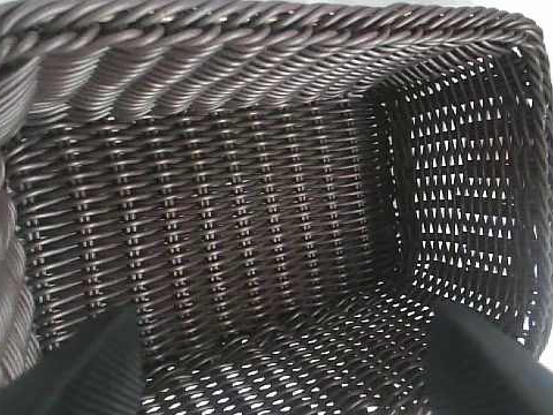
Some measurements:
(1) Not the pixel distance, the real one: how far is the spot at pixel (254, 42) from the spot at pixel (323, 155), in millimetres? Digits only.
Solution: 134
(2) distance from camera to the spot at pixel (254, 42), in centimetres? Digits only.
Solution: 20.3
